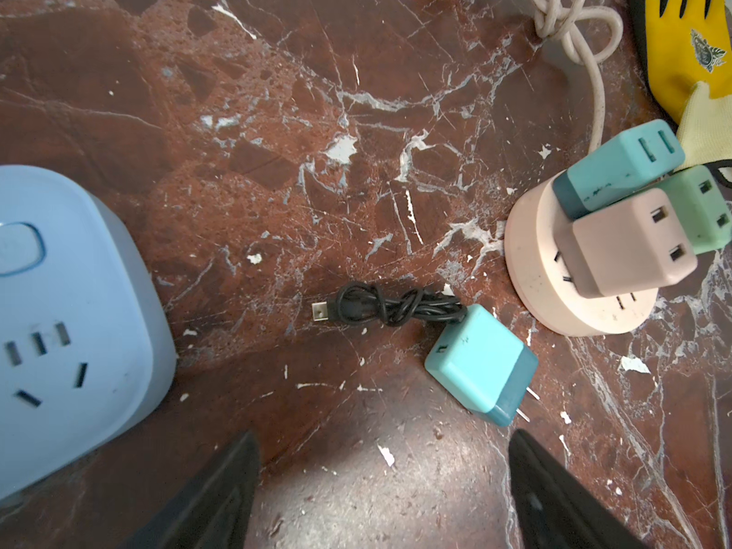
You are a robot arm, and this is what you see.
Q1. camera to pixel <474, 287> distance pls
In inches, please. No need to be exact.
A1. Somewhere near 7 inches.

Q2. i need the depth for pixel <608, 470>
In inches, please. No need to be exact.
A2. That's 7 inches.

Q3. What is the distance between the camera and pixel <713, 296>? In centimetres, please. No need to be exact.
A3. About 25 centimetres from the camera.

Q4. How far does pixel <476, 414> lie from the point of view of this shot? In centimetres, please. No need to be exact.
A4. Its depth is about 16 centimetres.

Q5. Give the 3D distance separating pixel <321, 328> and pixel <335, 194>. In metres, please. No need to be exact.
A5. My estimate is 0.07 metres.

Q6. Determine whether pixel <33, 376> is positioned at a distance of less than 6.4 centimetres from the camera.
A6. no

